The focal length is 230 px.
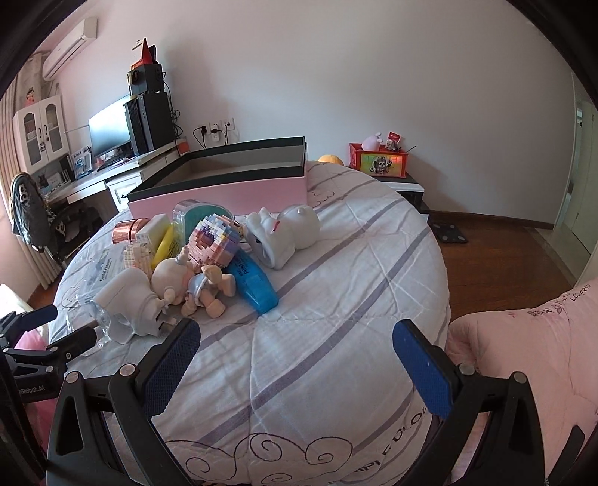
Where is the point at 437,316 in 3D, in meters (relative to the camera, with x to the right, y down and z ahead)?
(0.112, 0.047, 0.151)

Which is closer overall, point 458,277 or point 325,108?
point 458,277

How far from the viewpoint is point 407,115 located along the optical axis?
1.165 m

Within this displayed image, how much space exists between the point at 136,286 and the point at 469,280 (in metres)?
1.484

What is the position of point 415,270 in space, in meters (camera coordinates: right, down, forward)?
(0.110, 0.013, 0.190)

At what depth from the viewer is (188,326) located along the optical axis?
100 mm

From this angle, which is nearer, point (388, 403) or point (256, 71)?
point (388, 403)

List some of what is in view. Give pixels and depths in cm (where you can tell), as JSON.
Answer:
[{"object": "pink bed", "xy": [530, 336]}, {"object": "blue tube", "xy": [254, 280], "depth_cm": 17.9}, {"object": "doll", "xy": [205, 288], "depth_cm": 17.0}, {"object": "red box", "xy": [378, 159], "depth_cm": 117.9}]

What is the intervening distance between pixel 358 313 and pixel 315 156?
1.424 metres

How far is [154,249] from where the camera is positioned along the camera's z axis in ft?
0.754

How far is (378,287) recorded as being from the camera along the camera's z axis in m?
0.179

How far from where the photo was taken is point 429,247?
0.708ft

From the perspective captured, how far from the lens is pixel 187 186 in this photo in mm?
278

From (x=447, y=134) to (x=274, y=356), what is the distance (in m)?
1.772

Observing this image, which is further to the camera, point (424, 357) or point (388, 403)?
point (388, 403)

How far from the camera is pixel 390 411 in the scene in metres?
0.105

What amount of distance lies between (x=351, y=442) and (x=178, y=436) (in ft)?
0.330

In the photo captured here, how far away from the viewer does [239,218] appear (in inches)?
11.64
